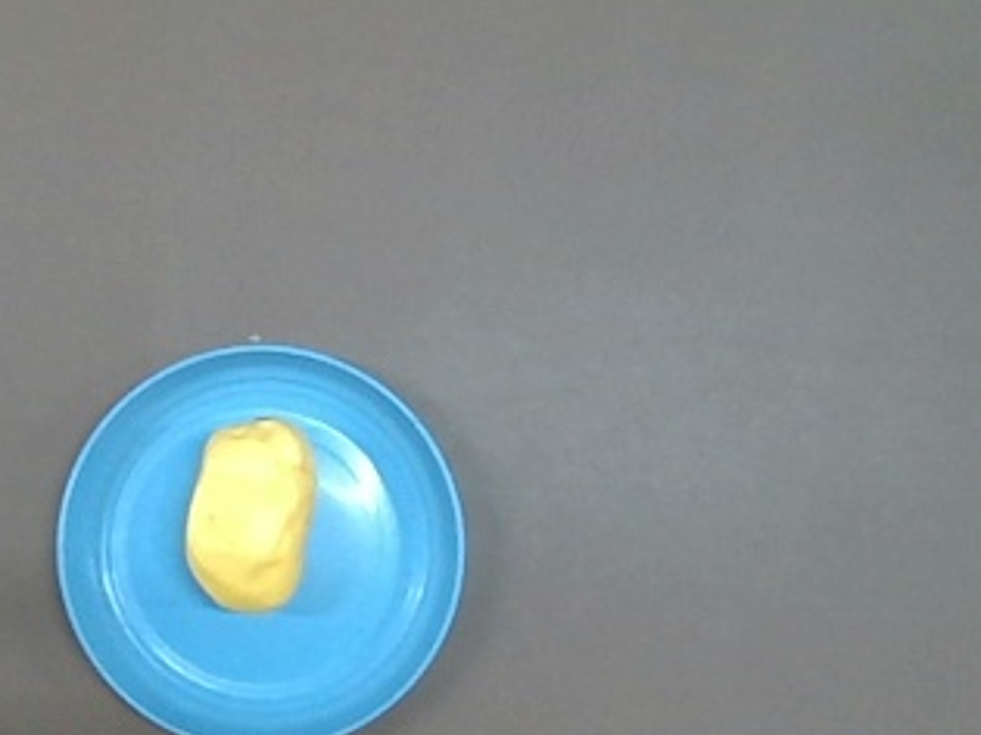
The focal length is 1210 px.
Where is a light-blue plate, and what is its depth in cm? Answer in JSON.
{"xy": [247, 683], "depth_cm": 59.7}
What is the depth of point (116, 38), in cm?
59.9
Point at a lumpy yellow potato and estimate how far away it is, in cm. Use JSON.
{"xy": [256, 481], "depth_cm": 55.3}
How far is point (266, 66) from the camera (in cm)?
59.6
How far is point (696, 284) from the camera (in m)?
0.591
